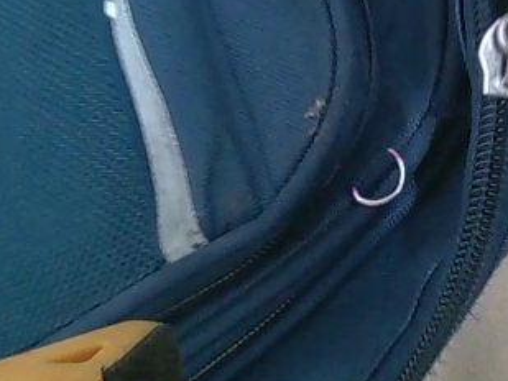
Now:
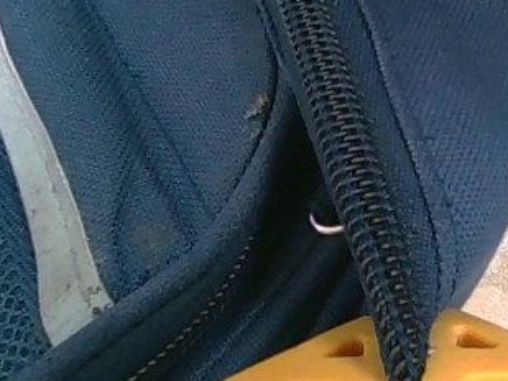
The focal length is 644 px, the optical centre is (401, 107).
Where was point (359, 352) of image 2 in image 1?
on the gripper
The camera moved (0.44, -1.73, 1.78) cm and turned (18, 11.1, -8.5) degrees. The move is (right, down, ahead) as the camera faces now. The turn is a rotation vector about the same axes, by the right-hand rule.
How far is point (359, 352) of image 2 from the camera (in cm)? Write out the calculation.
Match in image 1: it moves with the camera, so can't triangulate
Depth by eye ≈ 7.9 cm
